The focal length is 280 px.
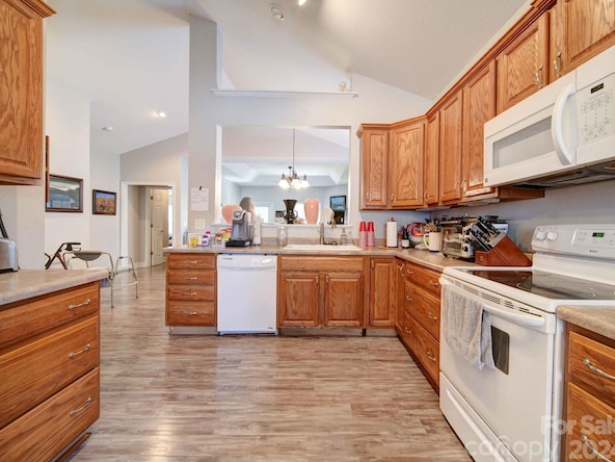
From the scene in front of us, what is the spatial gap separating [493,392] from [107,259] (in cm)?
666

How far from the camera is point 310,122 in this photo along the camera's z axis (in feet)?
10.6

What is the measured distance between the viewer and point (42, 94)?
57.1 inches

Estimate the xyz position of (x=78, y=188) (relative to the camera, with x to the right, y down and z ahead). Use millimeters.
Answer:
(-3696, -687, 4568)

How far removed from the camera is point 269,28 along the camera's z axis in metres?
3.07

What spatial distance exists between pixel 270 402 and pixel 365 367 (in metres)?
0.79

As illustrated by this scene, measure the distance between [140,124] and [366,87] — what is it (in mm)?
4585

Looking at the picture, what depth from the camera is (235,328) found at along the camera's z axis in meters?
2.71

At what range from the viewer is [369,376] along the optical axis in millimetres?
2027

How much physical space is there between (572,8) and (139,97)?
5.54m

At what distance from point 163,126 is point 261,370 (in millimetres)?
5559

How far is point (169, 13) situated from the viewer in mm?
3247

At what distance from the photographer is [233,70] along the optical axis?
14.7ft

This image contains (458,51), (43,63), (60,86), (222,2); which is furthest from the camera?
(60,86)

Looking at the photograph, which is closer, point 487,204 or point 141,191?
point 487,204

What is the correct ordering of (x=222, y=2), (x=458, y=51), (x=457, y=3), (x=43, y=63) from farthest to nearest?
(x=222, y=2) → (x=458, y=51) → (x=457, y=3) → (x=43, y=63)

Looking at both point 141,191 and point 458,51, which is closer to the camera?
point 458,51

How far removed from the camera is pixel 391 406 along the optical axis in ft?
5.54

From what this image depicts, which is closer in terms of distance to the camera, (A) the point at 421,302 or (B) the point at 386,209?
(A) the point at 421,302

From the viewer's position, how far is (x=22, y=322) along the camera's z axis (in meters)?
1.05

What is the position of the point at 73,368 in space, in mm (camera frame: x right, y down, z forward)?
(-1035, 608, 1265)

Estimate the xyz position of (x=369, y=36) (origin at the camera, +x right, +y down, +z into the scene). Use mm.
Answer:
(592, -1843, 2568)

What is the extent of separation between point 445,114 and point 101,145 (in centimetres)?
645
